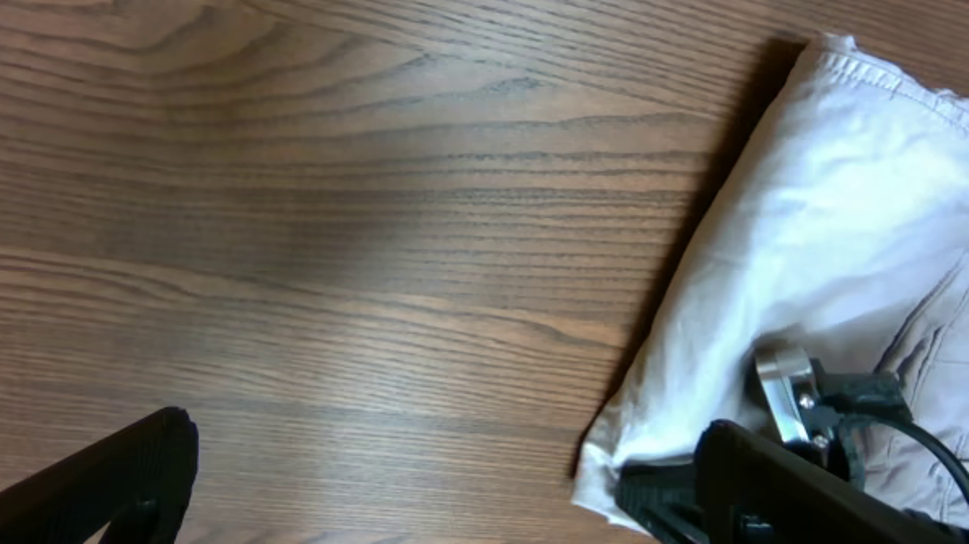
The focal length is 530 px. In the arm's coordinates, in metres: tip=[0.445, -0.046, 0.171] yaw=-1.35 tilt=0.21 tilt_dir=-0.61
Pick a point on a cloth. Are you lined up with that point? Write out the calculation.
Cloth: at (826, 264)
Where the gripper would land: (392, 209)
Error right in the image ≈ 0.219 m
Error up in the image ≈ -0.027 m
Image right, in the arm's axes = (cos(yaw), sin(yaw)) = (cos(-1.35), sin(-1.35)) = (0.219, -0.976)
Image up, in the arm's axes = (-sin(yaw), cos(yaw)) = (0.976, 0.219)
Move = error right × image right + error up × image up = 0.219 × (0.219, -0.976) + (-0.027) × (0.976, 0.219) = (0.022, -0.220) m
Goal = tip + move = (0.445, -0.046) + (0.022, -0.220) = (0.467, -0.266) m
Length of the move = √(0.022² + (-0.220)²) = 0.221 m
Lined up (within 0.02 m)? 0.221 ≥ 0.02, so no
